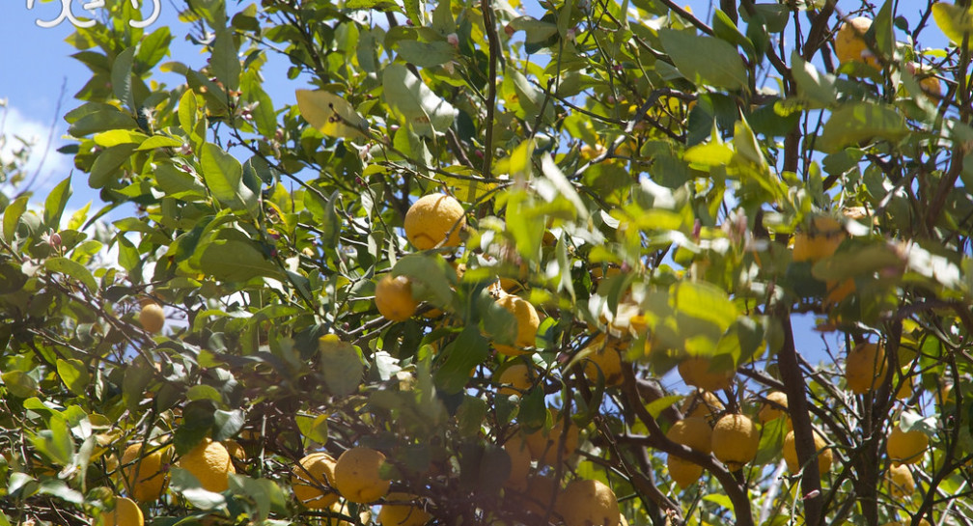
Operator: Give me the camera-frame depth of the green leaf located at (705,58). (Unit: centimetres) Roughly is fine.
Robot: 114cm
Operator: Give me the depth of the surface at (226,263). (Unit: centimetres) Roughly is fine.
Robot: 135cm
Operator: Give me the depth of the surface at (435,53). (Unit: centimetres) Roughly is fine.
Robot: 149cm
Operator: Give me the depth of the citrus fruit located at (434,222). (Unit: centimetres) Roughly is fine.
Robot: 137cm
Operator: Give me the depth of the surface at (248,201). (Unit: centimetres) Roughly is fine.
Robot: 137cm
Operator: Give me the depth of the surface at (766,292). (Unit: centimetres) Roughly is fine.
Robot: 103cm
